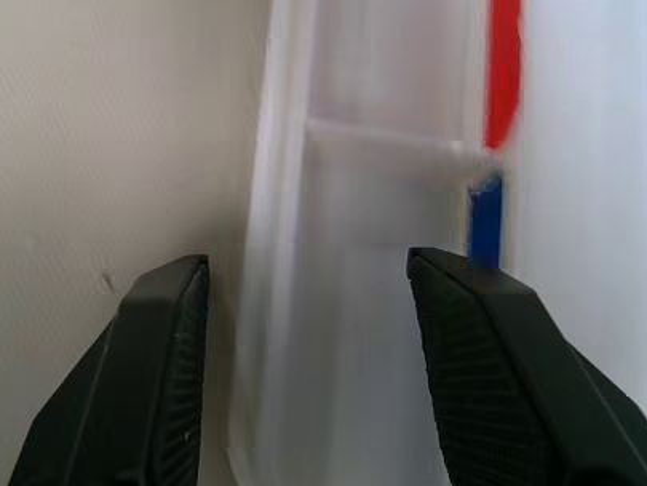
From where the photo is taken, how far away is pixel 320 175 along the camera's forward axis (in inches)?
4.18

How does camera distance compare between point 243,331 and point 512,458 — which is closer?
point 512,458

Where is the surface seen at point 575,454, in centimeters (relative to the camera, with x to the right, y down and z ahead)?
(2.3, 1.9, 6.1)

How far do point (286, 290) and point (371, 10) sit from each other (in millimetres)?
56

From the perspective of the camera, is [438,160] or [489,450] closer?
[489,450]

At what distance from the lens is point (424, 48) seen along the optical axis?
11.8 cm

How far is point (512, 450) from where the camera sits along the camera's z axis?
0.07 meters

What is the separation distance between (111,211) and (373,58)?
55 mm

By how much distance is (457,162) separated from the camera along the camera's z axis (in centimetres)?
11.5

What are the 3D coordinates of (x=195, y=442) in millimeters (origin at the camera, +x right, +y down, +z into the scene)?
(-16, 25, 79)

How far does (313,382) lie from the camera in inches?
3.80

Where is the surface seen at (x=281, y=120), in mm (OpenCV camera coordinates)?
(-7, -21, 108)

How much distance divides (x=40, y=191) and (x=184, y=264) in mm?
31

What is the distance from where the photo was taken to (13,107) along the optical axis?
0.313 ft

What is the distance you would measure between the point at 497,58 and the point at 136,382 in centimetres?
8.9

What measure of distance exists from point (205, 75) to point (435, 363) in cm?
6.0

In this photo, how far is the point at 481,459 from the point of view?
7.5 centimetres

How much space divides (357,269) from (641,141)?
5.0 centimetres

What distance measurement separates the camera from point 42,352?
93mm

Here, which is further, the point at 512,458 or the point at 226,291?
the point at 226,291

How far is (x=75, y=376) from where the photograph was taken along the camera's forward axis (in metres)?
0.07
